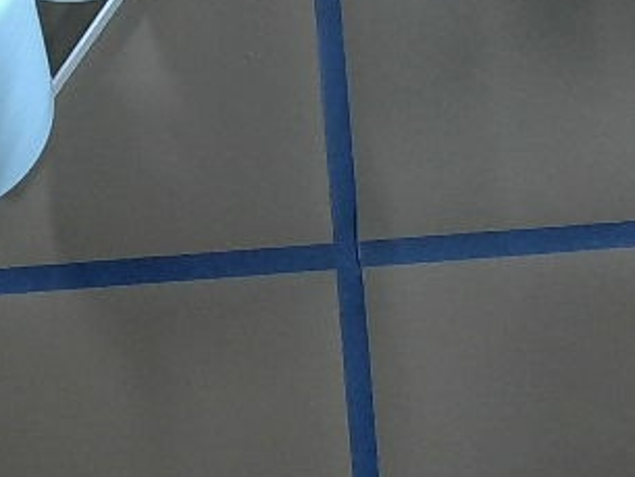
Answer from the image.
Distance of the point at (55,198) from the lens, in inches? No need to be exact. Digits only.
14
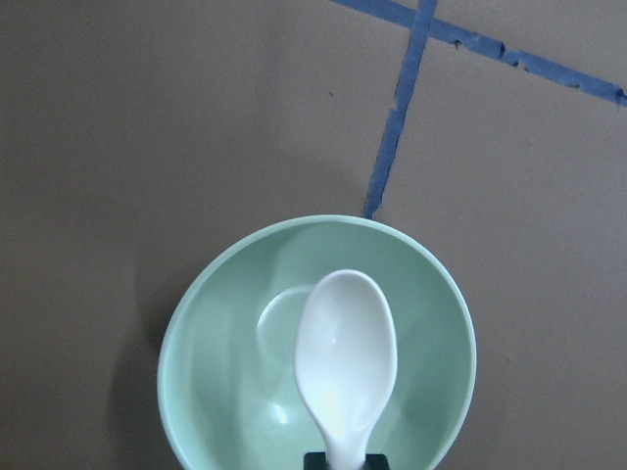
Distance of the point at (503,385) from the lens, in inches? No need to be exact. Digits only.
11
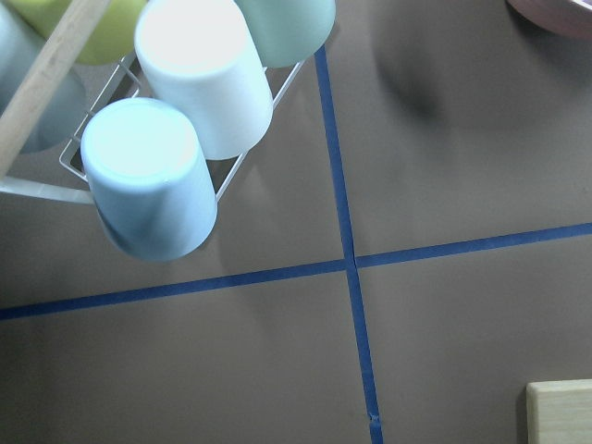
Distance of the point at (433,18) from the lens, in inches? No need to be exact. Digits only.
14
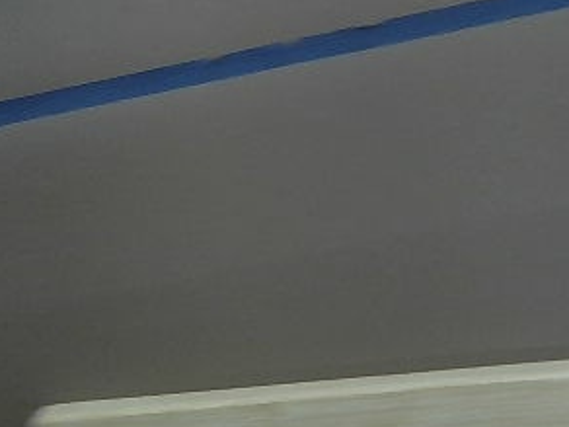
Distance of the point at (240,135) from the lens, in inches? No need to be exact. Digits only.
14
